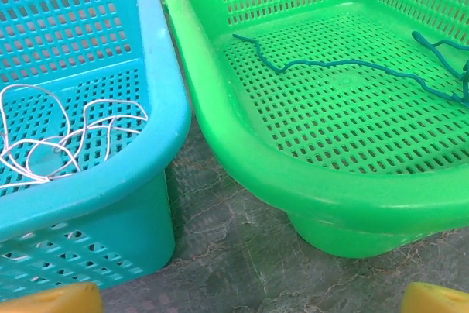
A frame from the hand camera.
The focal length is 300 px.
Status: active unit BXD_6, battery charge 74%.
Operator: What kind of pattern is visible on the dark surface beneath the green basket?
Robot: Irregular, marble-like veining
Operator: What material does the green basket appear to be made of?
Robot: The green basket appears to be made of plastic.
Operator: If the end effector should aim straight at the green basket seen at (255,147), what in-plane move is needed? Use cm. Number only. Use signs: + is right and down.
Robot: (0.1, -4.4)
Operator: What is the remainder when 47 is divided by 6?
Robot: Five
Operator: how far ahead along the gripper direction is the green basket seen at (255,147)
Use cm. Number only.
Robot: 1.4
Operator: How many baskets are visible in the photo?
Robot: There are two baskets visible in the photo.
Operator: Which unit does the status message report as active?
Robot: The status message reports BXD_6 as the active unit.
